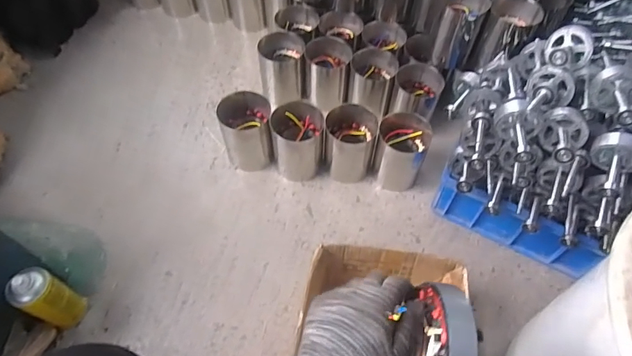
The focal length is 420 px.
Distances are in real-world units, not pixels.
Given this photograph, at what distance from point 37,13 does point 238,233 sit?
85.5cm

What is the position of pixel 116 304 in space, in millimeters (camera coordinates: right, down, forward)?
(-391, 250, 867)

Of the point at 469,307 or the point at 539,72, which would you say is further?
the point at 539,72

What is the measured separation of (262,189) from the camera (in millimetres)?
1018

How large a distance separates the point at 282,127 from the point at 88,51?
0.667m

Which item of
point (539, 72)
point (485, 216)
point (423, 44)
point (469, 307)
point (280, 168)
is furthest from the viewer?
point (423, 44)

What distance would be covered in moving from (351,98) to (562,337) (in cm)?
74.2

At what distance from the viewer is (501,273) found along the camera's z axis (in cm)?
90.4

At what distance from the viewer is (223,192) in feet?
3.332

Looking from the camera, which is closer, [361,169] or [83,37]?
[361,169]

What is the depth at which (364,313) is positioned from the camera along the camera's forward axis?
383mm

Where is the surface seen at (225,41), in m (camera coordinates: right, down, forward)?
(-0.277, -0.422, 1.319)

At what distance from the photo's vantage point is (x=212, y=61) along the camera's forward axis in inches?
48.99

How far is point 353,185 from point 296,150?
0.560ft

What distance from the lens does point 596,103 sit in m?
0.672

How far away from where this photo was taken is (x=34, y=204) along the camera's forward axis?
97.1 cm

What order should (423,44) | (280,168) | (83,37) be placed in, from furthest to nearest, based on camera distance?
(83,37)
(423,44)
(280,168)

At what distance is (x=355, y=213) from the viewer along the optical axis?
98.4 cm

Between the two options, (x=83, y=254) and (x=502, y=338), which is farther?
(x=83, y=254)

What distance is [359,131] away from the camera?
3.278 feet

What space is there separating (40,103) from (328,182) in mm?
764

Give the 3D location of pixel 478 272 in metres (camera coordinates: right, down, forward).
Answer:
(0.359, 0.208, 0.901)

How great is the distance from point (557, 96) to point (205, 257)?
0.762 metres
